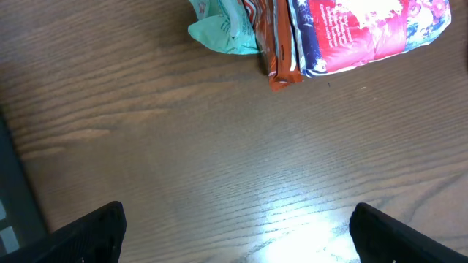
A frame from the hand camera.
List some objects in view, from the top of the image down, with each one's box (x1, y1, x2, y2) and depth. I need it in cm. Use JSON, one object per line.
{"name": "teal plastic wrapper", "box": [188, 0, 259, 54], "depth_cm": 22.4}
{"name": "brown snack wrapper", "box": [273, 0, 303, 83], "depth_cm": 23.6}
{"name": "brown snack wrapper", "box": [244, 0, 290, 91], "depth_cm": 23.9}

